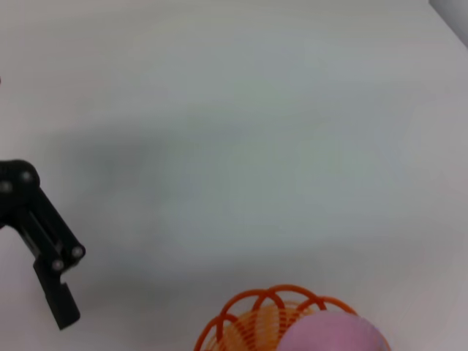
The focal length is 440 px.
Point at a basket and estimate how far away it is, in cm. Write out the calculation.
Pixel: (257, 329)
Edge pixels: (203, 330), (346, 305)
Span in the image = √((346 - 203)² + (330 - 305)²) = 145 px
Real span ≈ 8.2 cm
Distance from the camera = focal length · real span / span in the image = 440 · 8.2 / 145 = 24.9 cm
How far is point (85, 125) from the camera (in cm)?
38.7
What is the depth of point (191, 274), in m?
0.308
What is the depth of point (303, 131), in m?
0.387
